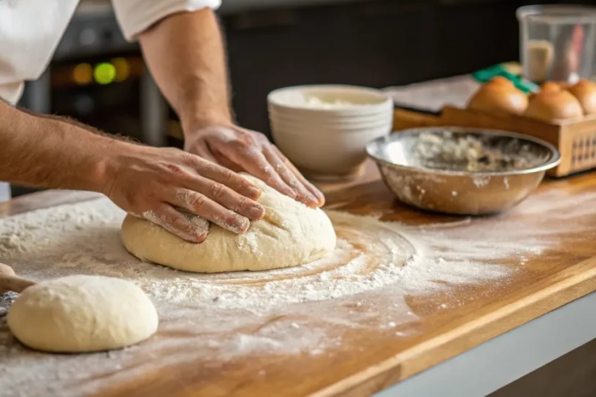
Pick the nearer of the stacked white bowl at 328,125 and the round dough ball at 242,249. round dough ball
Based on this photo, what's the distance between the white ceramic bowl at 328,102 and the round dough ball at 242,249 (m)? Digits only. 0.47
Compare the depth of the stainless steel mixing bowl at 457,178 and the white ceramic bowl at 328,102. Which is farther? white ceramic bowl
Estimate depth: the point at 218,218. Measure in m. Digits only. 1.58
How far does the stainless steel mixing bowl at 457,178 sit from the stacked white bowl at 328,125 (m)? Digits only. 0.22
